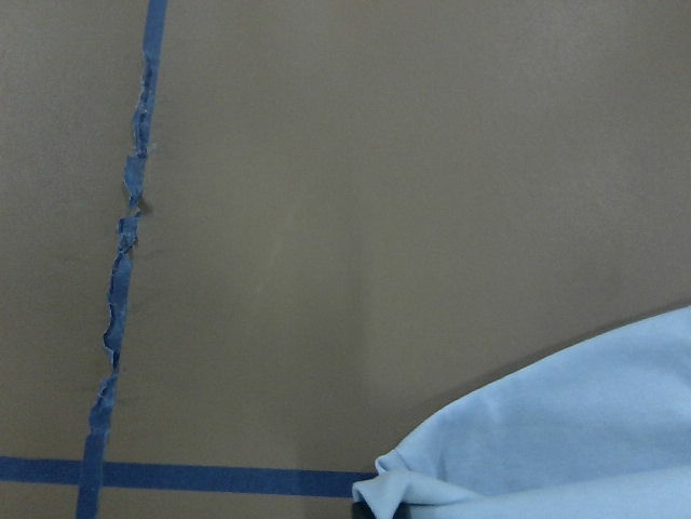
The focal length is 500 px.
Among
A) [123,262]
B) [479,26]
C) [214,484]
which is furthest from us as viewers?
[479,26]

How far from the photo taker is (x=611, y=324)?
221 mm

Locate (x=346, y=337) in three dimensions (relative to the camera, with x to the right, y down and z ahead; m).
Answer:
(0.000, 0.034, 0.224)

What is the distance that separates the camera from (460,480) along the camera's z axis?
205 millimetres

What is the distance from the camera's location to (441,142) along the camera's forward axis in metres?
0.244

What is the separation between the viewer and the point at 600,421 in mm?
209

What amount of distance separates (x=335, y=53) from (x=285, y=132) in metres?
0.050

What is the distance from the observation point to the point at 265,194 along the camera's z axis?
24.1cm

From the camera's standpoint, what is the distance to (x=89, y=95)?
25.6cm

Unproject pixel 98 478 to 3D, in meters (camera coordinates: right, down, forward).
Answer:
(-0.105, 0.092, 0.213)

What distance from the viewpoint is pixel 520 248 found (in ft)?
0.757

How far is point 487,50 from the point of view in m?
0.255

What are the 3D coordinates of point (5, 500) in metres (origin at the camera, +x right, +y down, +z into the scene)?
(-0.145, 0.101, 0.212)

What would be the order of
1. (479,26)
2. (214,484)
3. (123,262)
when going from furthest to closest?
(479,26) → (123,262) → (214,484)

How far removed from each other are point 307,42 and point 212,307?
0.143 m

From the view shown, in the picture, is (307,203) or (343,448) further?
(307,203)

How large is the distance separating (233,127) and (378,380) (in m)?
0.141

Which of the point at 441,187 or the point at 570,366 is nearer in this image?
the point at 570,366

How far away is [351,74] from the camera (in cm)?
25.4

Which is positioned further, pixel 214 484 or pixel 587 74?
pixel 587 74

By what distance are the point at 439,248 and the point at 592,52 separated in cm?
13.0

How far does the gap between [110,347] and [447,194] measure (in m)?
0.170

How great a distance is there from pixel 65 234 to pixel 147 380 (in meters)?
0.082
